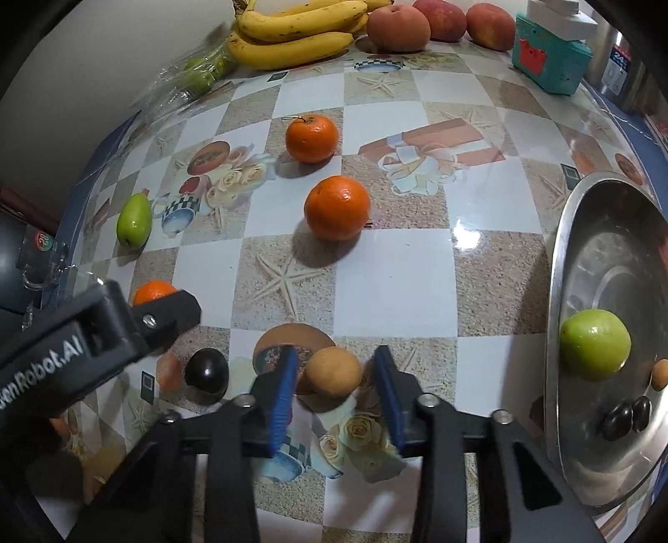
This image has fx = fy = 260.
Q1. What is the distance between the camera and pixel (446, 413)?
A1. roughly 2.7 in

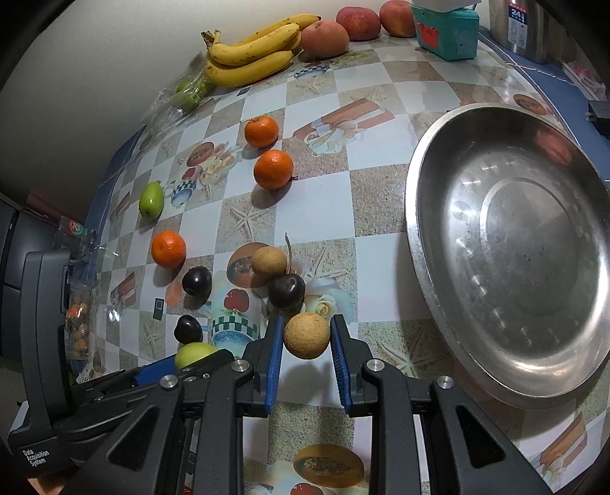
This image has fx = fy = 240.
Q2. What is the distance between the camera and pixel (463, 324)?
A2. roughly 4.5 in

